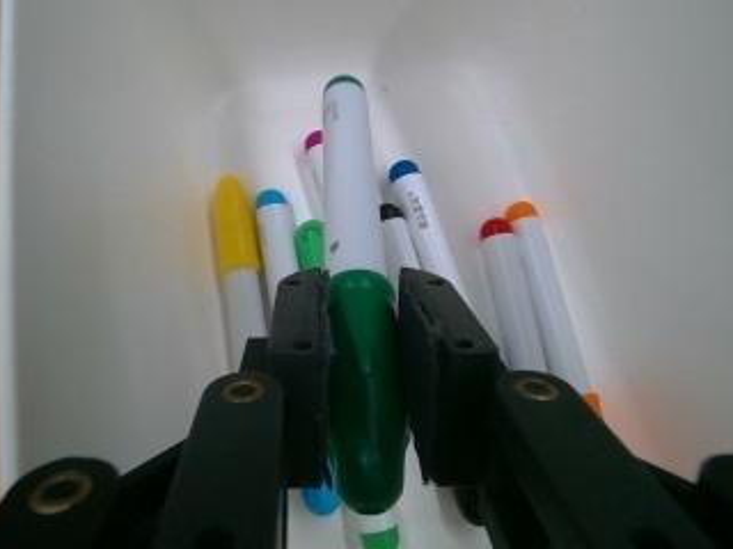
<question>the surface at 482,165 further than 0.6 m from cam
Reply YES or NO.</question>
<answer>NO</answer>
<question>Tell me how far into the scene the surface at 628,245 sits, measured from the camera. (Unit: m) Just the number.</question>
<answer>0.208</answer>
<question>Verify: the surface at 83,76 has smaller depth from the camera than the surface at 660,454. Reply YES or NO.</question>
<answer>YES</answer>
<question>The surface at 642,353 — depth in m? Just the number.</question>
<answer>0.208</answer>
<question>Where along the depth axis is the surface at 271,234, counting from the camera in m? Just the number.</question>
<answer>0.213</answer>
